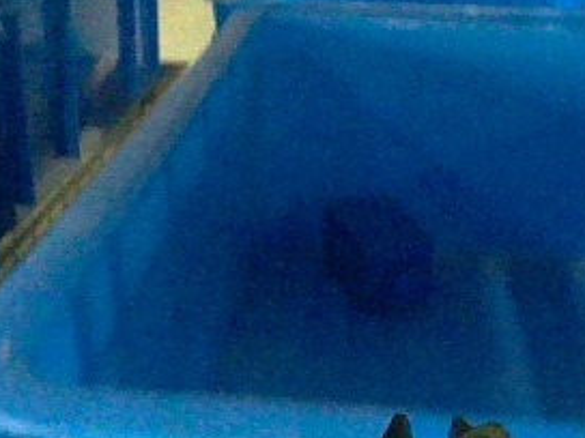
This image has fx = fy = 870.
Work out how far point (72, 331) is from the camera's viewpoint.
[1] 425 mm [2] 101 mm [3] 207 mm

[3] 207 mm

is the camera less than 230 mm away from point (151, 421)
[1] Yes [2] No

[1] Yes

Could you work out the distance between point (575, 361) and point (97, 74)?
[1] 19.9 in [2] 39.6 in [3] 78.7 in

[1] 19.9 in

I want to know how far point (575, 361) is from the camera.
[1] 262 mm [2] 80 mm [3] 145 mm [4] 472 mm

[4] 472 mm

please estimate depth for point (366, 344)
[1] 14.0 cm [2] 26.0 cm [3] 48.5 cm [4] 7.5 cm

[3] 48.5 cm

